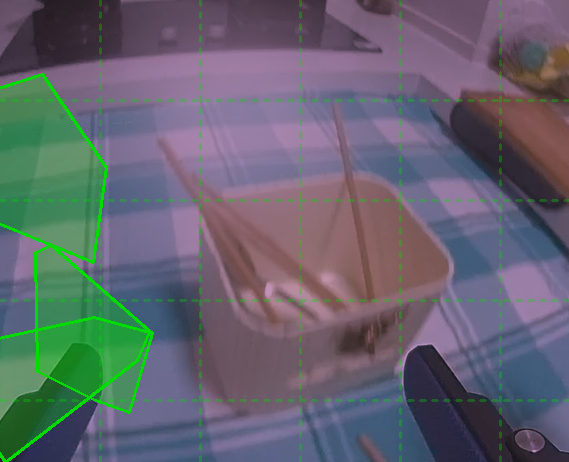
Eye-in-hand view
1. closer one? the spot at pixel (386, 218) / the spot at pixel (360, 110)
the spot at pixel (386, 218)
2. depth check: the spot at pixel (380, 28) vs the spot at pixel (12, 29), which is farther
the spot at pixel (380, 28)
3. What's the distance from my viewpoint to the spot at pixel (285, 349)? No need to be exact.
around 253 mm
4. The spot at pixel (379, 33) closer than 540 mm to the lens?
nope
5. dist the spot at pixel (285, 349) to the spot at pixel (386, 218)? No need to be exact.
around 159 mm
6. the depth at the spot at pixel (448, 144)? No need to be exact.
around 693 mm
